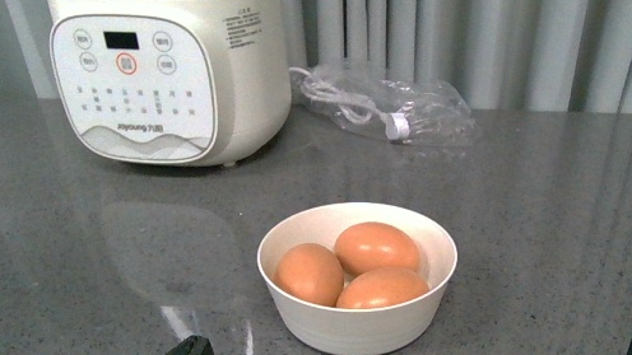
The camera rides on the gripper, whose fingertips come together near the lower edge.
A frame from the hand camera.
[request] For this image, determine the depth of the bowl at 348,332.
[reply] 10.6 inches.
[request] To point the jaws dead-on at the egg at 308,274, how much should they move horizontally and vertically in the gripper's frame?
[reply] The alignment correction needed for the egg at 308,274 in the gripper's own frame is 1.7 inches to the left and 3.8 inches down.
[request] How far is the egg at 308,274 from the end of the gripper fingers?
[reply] Around 7.8 inches to the egg at 308,274.
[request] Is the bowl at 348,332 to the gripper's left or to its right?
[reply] Left, that's it.
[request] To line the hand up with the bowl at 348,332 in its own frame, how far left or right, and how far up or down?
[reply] Move 0.7 inches to the left and 4.3 inches down.
